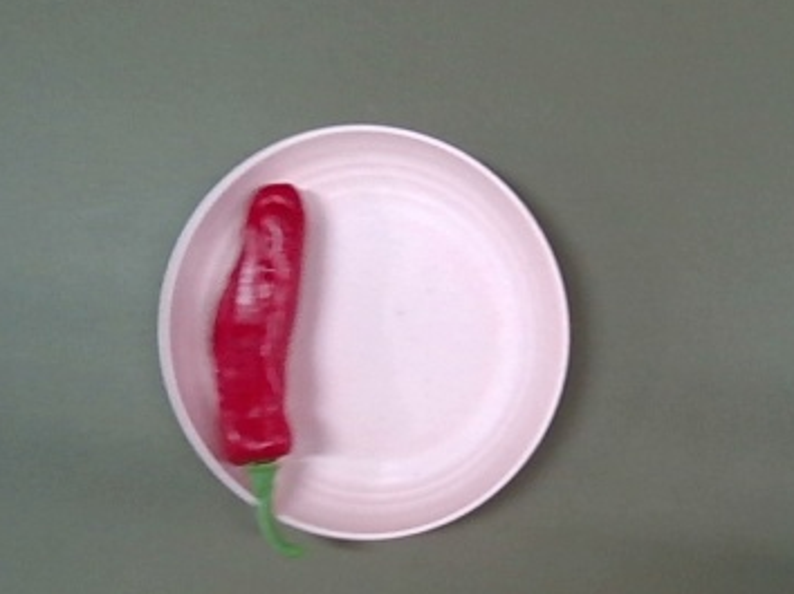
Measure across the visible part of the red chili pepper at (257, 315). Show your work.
Real size ≈ 14.4 cm
Opposite edges: (255, 491), (259, 188)
Apparent size = √((259 − 255)² + (491 − 188)²) = 303 px
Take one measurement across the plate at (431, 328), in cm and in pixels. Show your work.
Real size ≈ 19.8 cm
Opposite edges: (364, 126), (364, 539)
Apparent size = 539 − 126 = 413 px
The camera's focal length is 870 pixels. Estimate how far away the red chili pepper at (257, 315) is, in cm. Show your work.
Distance = focal length × real size / apparent size = 870 × 14.4 / 303 = 41.3 cm
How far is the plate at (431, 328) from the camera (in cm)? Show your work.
Distance = focal length × real size / apparent size = 870 × 19.8 / 413 = 41.7 cm
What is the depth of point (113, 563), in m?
0.458
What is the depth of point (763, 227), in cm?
42.6
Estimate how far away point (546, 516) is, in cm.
44.4
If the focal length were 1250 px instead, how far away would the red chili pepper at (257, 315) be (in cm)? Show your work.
Distance = focal length × real size / apparent size = 1250 × 14.4 / 303 = 59.4 cm
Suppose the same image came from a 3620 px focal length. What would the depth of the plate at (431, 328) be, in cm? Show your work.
Distance = focal length × real size / apparent size = 3620 × 19.8 / 413 = 173.5 cm
